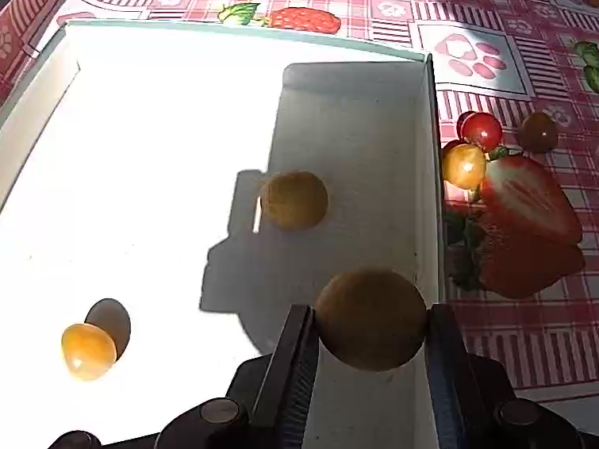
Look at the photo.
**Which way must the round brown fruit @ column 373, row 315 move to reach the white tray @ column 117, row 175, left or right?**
Left

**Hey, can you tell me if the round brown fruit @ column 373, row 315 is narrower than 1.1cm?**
Nope

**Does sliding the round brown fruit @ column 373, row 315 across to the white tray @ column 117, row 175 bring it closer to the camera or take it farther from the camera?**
Farther

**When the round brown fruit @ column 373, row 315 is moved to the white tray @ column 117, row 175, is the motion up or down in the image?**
Up

